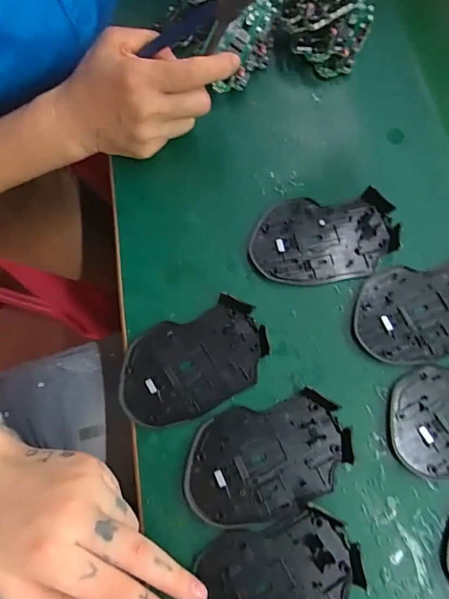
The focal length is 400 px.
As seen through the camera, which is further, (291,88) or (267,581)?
(291,88)

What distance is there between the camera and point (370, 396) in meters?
0.289

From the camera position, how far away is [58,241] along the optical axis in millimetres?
599

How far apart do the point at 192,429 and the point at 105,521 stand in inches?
3.20

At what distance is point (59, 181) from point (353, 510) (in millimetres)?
521

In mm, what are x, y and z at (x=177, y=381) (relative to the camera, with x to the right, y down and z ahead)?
(-35, 61, 297)

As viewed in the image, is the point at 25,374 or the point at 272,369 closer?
the point at 272,369

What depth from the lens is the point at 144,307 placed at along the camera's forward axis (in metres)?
0.316

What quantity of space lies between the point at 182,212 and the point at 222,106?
0.382 feet

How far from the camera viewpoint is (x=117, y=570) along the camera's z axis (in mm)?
222

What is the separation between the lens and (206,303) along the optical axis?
31.4cm

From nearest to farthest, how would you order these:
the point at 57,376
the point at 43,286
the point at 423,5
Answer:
the point at 57,376
the point at 423,5
the point at 43,286

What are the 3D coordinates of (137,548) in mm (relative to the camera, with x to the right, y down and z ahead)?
(-50, 143, 228)

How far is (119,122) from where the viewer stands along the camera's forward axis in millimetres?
320

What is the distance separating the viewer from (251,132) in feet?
1.174

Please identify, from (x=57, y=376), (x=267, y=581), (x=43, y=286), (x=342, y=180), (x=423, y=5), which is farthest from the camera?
(x=43, y=286)

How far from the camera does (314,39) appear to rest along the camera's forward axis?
36.3 centimetres

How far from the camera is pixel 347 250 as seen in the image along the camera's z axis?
12.66 inches

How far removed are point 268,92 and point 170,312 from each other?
229 millimetres

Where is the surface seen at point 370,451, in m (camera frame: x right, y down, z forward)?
(0.103, 0.107, 0.280)

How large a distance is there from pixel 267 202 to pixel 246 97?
111 millimetres

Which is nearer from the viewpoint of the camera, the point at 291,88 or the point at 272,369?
the point at 272,369
